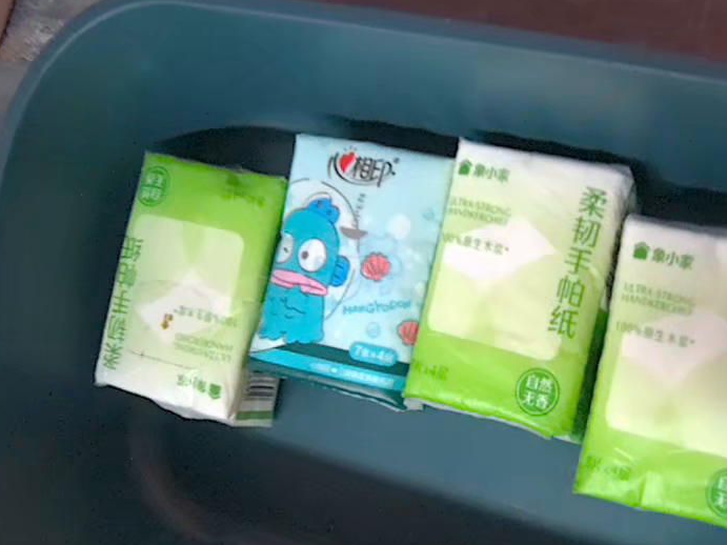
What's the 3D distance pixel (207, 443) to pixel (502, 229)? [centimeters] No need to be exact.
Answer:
13 centimetres.
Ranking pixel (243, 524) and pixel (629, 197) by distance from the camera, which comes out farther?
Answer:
Pixel (243, 524).
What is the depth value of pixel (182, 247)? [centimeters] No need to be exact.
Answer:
25 centimetres.
